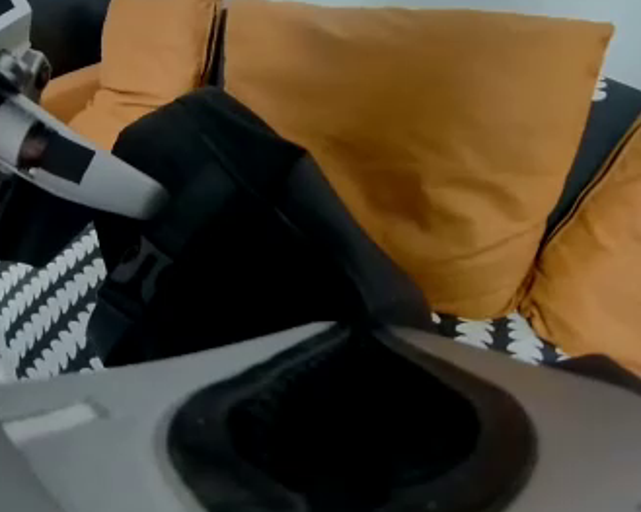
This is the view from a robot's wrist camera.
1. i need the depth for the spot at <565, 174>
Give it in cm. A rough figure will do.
26 cm
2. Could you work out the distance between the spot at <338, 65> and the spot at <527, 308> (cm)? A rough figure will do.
38 cm
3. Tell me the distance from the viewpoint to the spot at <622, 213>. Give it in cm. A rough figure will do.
23 cm
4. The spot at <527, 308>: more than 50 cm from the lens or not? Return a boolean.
false
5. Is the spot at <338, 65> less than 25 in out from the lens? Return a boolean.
true
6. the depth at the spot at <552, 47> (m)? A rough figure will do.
0.19 m
